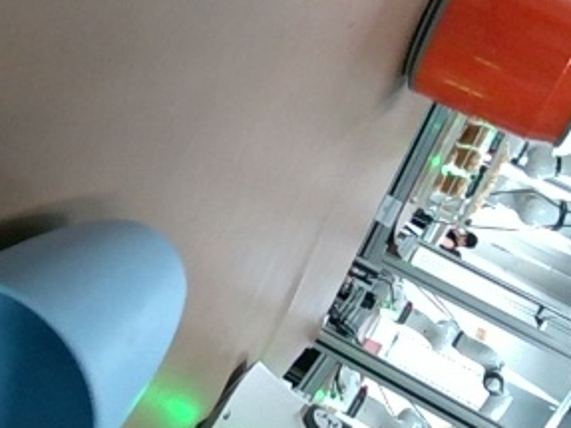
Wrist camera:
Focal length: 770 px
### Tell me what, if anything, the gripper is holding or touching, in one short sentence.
No gripper fingers can be clearly made out, and nothing is plainly being held.

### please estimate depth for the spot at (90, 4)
Approximately 25.7cm.

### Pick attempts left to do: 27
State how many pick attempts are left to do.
27 pick attempts

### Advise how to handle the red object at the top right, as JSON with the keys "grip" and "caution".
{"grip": "hold it gently around its sides", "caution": "keep it upright in case there is something inside"}

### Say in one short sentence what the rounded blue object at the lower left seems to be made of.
It seems to be made of smooth, matte plastic.

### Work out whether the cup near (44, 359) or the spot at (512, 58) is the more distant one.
The spot at (512, 58).

